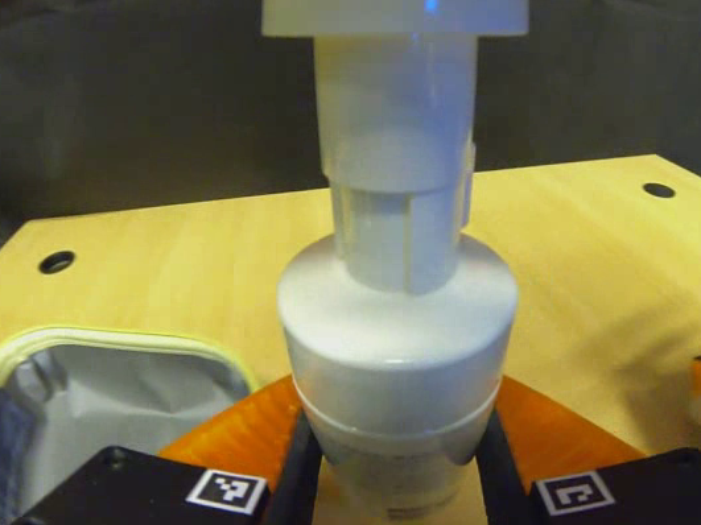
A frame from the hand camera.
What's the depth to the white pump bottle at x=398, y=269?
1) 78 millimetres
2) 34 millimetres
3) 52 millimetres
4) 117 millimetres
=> 1) 78 millimetres
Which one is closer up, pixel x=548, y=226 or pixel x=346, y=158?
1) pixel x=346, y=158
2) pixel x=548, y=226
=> 1) pixel x=346, y=158
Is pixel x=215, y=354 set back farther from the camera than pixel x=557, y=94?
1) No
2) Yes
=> 1) No
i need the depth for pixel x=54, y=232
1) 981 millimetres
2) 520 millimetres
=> 2) 520 millimetres
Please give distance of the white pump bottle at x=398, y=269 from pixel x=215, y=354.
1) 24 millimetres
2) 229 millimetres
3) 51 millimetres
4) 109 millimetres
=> 2) 229 millimetres
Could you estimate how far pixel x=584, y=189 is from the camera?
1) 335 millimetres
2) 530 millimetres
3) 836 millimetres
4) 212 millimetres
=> 2) 530 millimetres
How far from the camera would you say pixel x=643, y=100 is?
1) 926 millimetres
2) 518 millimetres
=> 2) 518 millimetres
